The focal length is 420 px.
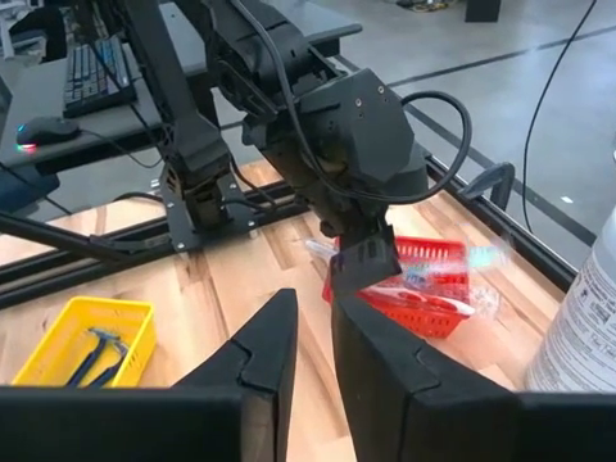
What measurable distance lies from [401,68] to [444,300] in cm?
318.2

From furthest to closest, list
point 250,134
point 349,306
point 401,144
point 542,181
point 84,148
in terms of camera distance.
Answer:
point 542,181 → point 84,148 → point 250,134 → point 401,144 → point 349,306

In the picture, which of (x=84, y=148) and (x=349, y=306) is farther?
(x=84, y=148)

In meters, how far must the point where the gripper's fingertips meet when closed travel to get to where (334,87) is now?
0.213

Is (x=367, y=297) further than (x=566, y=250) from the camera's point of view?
No

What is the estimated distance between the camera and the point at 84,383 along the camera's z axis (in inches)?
17.77

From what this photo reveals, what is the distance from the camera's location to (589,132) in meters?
2.380

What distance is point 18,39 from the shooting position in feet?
9.246

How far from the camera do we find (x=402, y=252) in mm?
521

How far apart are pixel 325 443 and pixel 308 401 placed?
4.5 centimetres

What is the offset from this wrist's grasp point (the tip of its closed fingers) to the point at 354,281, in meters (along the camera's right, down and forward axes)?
(0.035, 0.024, 0.244)

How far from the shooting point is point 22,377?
1.328ft

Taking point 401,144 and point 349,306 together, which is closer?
point 349,306

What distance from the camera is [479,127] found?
252.0 cm

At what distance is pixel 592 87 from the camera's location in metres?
2.768

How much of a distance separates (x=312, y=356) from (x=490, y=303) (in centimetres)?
19.4

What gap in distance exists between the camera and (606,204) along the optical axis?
6.344 ft

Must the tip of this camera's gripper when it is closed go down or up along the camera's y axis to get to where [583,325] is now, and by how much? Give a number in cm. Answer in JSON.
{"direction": "down", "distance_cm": 5.2}

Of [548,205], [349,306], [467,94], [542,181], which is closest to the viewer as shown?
[349,306]

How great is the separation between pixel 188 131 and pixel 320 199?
9.10 inches

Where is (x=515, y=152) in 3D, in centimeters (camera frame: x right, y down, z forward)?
(110.6, -42.3, 229.7)

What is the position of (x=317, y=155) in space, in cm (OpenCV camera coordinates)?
(0.6, -5.6, 31.4)

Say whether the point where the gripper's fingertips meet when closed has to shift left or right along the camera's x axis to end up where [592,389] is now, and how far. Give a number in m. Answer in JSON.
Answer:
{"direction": "right", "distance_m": 0.219}

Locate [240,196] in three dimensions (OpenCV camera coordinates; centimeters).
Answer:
(-10.6, -5.3, 64.0)

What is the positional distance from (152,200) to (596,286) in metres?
0.631

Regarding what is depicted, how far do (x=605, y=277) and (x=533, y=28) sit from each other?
4124 mm

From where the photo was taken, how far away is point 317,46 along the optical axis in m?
0.887
